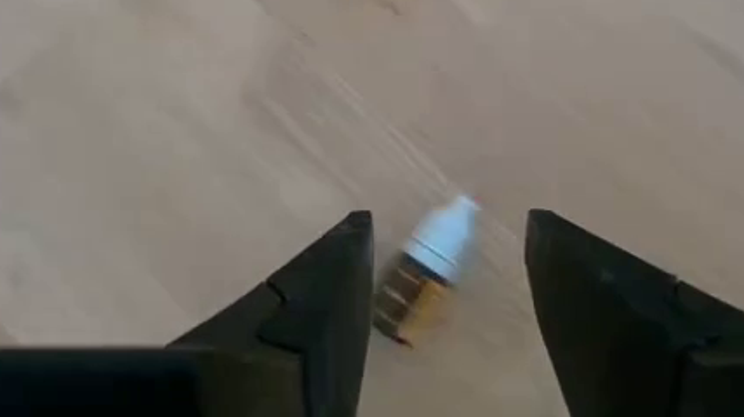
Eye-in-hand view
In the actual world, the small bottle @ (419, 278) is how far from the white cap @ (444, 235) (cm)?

1.6cm.

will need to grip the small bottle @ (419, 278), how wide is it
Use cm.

1.8cm.

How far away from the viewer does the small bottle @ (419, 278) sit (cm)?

16.8cm.

